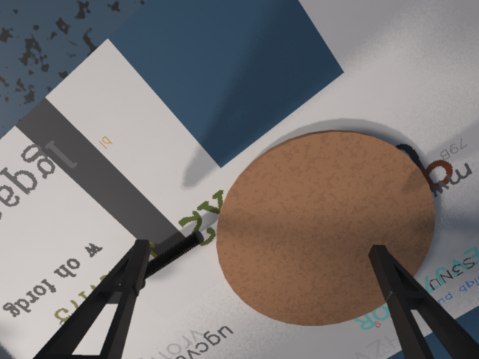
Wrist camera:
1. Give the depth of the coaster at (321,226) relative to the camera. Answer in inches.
5.5 in.
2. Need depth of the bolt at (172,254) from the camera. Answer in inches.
Roughly 5.4 in.
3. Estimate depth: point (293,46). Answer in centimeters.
About 11.7 cm from the camera.
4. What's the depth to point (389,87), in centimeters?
It's about 12.4 cm away.
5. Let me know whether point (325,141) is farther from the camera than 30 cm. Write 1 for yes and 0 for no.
0
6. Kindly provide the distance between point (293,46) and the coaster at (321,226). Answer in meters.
Close to 0.076 m.
